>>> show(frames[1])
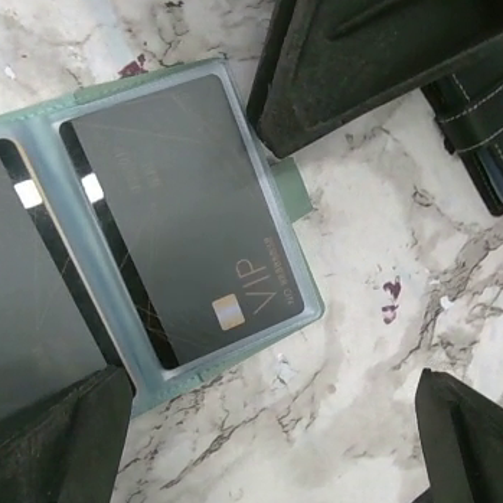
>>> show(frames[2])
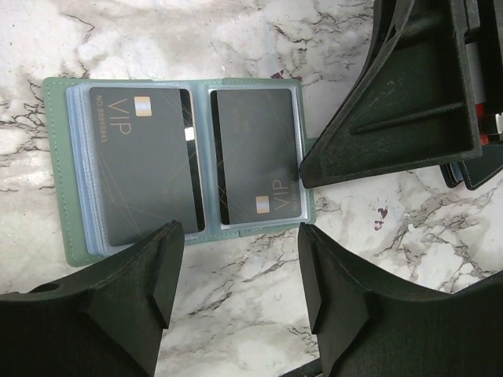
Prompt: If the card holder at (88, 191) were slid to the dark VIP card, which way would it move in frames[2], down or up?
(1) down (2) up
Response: 2

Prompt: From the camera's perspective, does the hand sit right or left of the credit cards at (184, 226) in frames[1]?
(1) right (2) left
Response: 1

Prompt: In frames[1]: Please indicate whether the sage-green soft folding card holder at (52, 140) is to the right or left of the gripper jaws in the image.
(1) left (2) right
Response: 1

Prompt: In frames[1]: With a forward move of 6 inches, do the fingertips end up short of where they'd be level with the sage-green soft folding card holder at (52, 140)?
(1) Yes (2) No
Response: 2

